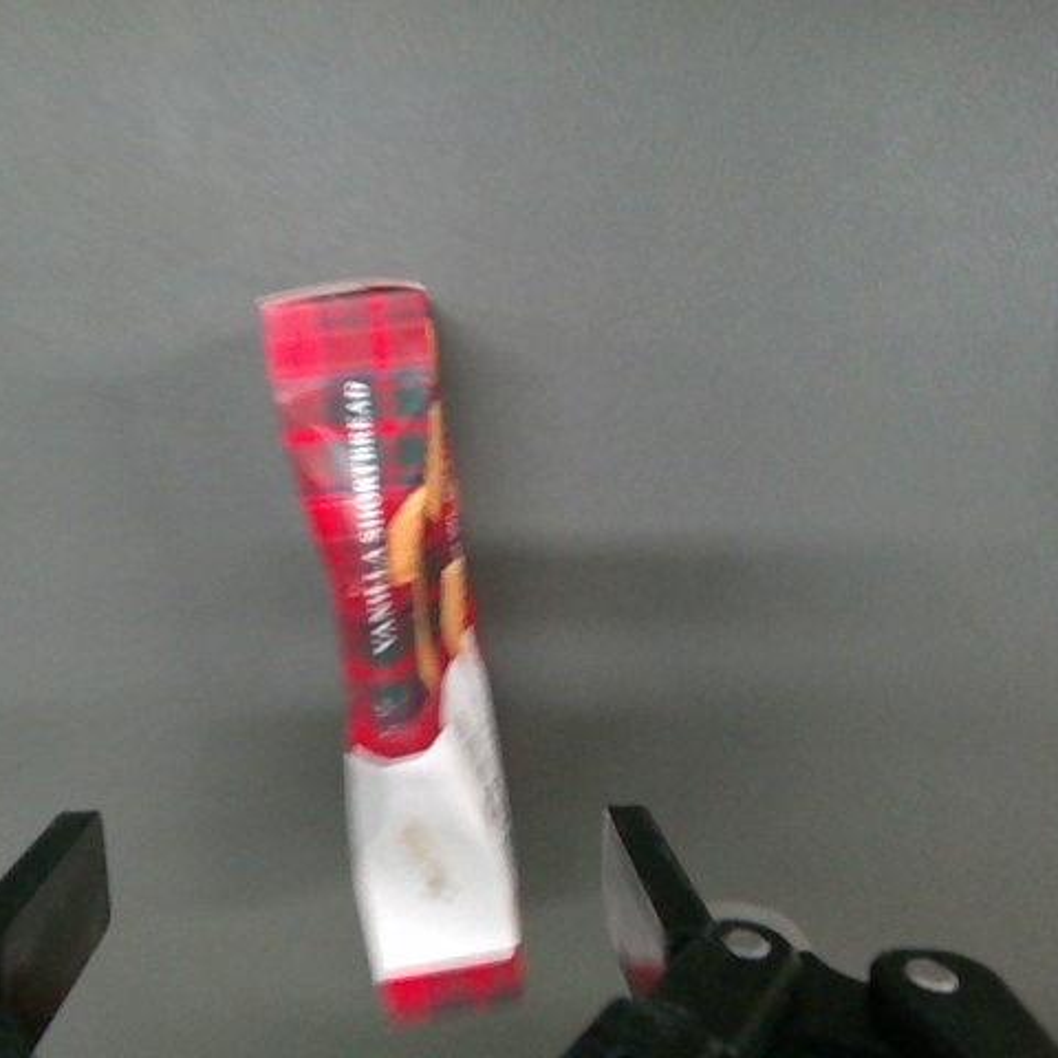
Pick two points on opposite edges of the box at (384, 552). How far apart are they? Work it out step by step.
Actual span ≈ 20.7 cm
Opposite edges: (340, 285), (460, 1005)
Apparent span = √((460 - 340)² + (1005 - 285)²) = 730 px
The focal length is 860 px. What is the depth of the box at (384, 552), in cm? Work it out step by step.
Depth = focal length × actual span / apparent span = 860 × 20.7 / 730 = 24.4 cm
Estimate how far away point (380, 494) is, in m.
0.218
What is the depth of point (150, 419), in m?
0.308
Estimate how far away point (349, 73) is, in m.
0.285
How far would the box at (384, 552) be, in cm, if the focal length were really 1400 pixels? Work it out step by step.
Depth = focal length × actual span / apparent span = 1400 × 20.7 / 730 = 39.7 cm
